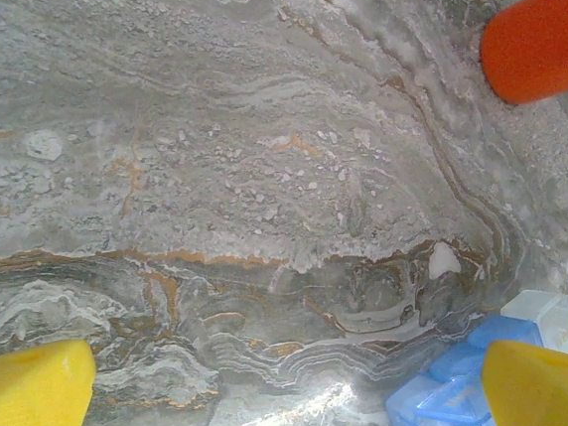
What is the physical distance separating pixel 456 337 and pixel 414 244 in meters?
0.055

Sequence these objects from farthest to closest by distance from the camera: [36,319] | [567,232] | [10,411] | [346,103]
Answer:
1. [567,232]
2. [346,103]
3. [36,319]
4. [10,411]

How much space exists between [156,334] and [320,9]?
15.0cm

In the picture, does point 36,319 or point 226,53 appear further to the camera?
point 226,53

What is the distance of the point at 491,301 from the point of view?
0.210 meters

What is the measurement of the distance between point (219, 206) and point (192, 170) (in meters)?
0.017

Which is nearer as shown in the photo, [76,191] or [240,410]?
[76,191]

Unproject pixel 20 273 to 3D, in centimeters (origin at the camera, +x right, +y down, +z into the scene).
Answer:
(-8.4, 1.9, 12.3)

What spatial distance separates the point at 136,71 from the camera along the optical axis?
5.47 inches

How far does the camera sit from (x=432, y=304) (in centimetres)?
19.3

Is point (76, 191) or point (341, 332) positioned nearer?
point (76, 191)

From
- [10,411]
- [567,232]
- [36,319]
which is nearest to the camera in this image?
[10,411]

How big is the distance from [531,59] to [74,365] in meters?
0.231

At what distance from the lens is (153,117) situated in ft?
0.462

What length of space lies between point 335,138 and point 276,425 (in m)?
0.123

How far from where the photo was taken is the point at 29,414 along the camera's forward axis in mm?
68

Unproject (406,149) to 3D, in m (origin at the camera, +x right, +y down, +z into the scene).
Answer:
(0.059, -0.031, 0.189)

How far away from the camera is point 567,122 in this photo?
0.243m

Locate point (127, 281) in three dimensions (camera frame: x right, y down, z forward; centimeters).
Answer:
(-5.5, 2.4, 13.6)

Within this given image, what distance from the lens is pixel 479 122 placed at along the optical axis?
0.210m

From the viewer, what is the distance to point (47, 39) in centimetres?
12.8

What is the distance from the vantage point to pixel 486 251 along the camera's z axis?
0.210m

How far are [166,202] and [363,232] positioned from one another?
3.45 inches
